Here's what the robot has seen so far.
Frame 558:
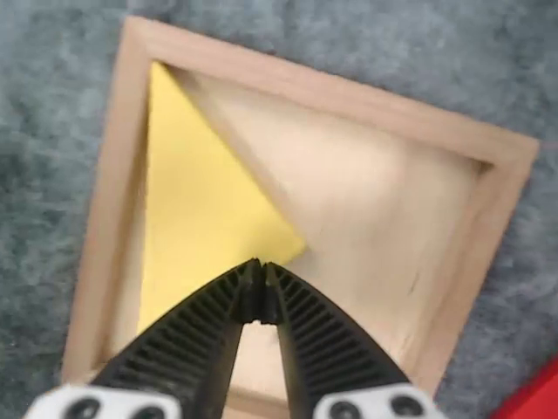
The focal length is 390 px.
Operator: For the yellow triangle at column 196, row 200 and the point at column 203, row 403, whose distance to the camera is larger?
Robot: yellow triangle at column 196, row 200
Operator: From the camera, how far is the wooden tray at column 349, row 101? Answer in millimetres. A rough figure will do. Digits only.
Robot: 114
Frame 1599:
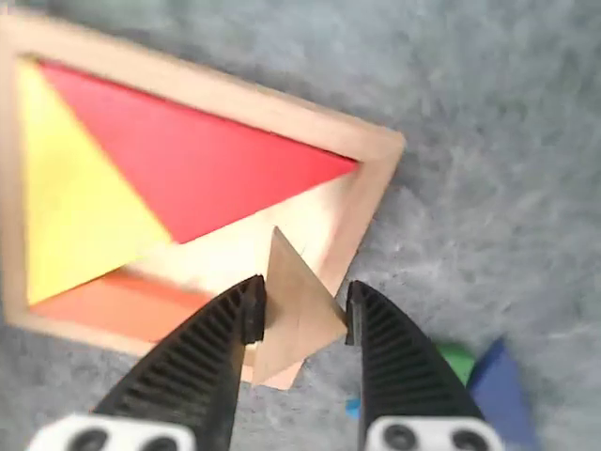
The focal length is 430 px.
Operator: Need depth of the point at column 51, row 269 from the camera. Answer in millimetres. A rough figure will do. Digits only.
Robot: 161
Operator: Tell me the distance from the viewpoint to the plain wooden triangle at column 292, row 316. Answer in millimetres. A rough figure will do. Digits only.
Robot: 121
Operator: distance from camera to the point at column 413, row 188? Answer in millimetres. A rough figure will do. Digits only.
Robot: 146
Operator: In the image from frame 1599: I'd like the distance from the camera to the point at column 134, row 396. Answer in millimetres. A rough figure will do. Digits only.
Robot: 82
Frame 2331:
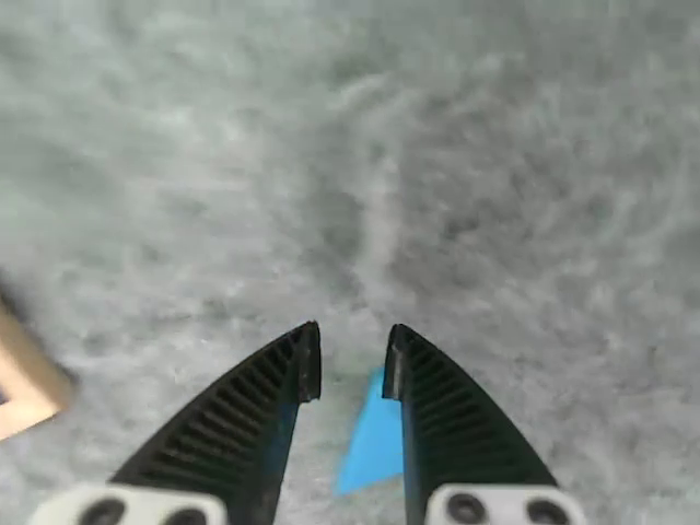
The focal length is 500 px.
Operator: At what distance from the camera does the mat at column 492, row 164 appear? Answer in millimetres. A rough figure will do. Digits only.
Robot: 116
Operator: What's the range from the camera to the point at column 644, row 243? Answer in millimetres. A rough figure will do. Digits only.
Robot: 122
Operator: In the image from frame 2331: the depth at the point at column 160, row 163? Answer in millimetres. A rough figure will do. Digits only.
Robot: 121
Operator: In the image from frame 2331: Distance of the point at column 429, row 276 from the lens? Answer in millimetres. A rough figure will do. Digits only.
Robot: 130
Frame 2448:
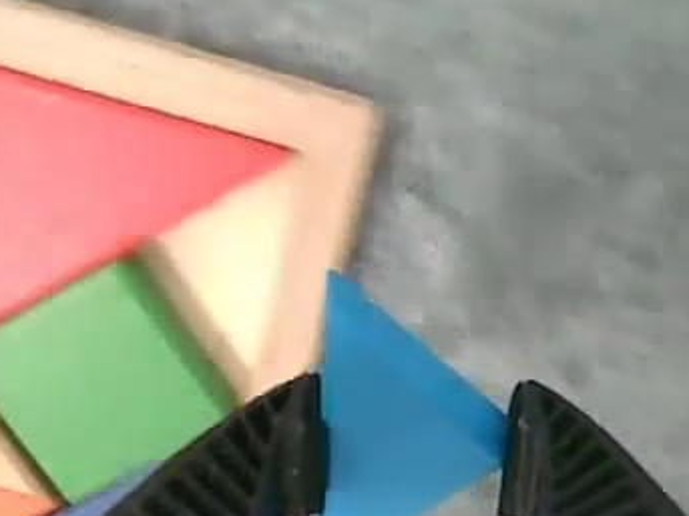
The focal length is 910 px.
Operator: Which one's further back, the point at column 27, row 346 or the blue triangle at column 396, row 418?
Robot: point at column 27, row 346
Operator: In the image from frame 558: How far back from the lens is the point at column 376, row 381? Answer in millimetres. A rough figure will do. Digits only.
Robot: 80
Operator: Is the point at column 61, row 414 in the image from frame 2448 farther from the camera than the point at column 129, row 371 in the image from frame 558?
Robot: yes
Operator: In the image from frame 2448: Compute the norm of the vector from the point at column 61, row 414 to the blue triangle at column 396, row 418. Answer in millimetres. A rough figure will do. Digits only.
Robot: 79
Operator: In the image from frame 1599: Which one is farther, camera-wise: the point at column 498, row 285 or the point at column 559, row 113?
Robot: point at column 498, row 285
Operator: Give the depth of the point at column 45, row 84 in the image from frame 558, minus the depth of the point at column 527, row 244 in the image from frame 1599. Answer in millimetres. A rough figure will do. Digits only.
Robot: -30
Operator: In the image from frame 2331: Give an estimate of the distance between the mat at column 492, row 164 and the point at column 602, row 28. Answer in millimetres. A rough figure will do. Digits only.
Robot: 34
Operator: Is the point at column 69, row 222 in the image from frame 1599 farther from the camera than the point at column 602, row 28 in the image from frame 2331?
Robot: yes
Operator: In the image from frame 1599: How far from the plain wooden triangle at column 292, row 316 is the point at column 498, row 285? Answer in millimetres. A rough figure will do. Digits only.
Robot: 90
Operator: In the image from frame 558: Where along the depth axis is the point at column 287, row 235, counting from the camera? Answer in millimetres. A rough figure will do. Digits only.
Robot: 127
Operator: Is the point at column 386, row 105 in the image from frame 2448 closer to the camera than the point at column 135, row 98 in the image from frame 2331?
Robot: no
